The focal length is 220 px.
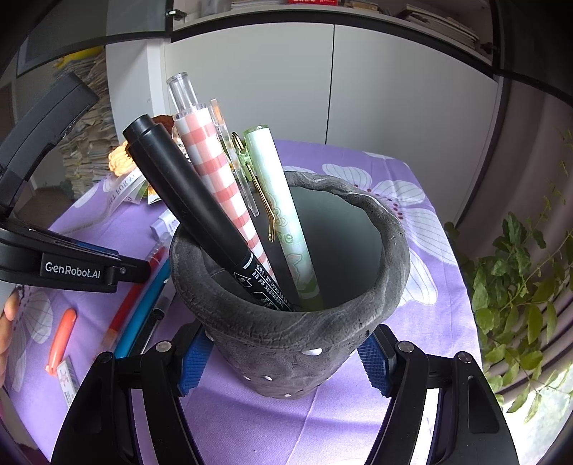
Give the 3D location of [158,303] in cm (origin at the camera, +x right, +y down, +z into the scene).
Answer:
(-8.6, 4.0, 13.0)

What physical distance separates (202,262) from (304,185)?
52 millimetres

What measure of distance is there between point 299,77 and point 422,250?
535 millimetres

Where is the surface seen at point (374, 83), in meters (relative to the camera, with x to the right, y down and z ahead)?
(0.237, -0.424, 0.431)

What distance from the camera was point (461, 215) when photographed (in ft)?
2.05

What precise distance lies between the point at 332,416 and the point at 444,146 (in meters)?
0.72

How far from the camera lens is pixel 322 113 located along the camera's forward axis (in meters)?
0.53

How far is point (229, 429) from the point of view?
8.9cm

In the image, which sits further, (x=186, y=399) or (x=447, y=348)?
(x=447, y=348)

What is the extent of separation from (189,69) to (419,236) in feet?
2.41

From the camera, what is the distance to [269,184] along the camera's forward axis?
78 mm

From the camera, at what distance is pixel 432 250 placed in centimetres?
19.4

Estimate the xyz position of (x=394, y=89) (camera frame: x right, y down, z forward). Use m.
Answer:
(0.292, -0.413, 0.427)

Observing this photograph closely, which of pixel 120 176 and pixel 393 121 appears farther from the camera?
pixel 393 121

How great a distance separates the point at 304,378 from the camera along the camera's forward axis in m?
0.07

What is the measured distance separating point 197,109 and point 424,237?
0.24 meters

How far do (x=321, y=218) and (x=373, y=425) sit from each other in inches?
4.83

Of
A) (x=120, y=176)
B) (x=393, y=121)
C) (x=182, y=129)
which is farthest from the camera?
(x=393, y=121)

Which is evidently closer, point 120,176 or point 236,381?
point 236,381

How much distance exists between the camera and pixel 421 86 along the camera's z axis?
0.39 metres

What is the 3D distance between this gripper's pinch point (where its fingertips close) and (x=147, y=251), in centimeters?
15.0

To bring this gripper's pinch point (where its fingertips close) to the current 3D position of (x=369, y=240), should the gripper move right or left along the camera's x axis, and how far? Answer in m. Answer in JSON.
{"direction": "right", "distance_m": 0.029}

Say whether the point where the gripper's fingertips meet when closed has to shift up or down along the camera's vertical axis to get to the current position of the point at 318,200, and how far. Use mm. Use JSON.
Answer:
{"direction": "up", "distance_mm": 55}

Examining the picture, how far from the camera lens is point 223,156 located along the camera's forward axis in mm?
60

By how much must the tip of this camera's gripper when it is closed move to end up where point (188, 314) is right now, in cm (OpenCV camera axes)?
(-7.0, 1.4, 1.3)

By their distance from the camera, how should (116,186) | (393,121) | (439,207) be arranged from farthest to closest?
1. (439,207)
2. (393,121)
3. (116,186)

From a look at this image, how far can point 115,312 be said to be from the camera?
0.14 m
